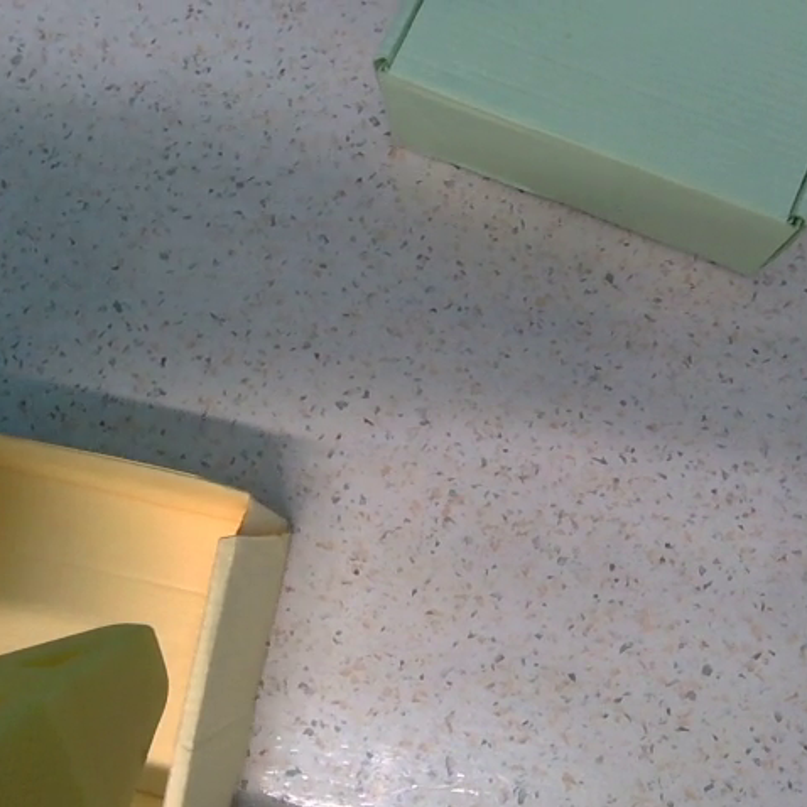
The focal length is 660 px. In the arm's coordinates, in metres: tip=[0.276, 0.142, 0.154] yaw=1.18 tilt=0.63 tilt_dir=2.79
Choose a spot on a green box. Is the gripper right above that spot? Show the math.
Green box: at (630, 102)
Going straight down, the gripper lands at: (502, 577)
Error right in the picture: about 0.045 m
Error up in the picture: about 0.153 m
Picture right, in the arm's axes = (cos(yaw), sin(yaw)) = (cos(1.18), sin(1.18)) = (0.381, 0.925)
Picture up, in the arm's axes = (-sin(yaw), cos(yaw)) = (-0.925, 0.381)
Move = error right * picture right + error up * picture up = 0.045 * (0.381, 0.925) + 0.153 * (-0.925, 0.381) = (-0.124, 0.100) m
New position = tip + move = (0.276, 0.142) + (-0.124, 0.100) = (0.152, 0.242) m
Distance to move = sqrt((-0.124)^2 + 0.100^2) = 0.159 m
Lined up (within 0.02 m)? 0.159 >= 0.02, so no
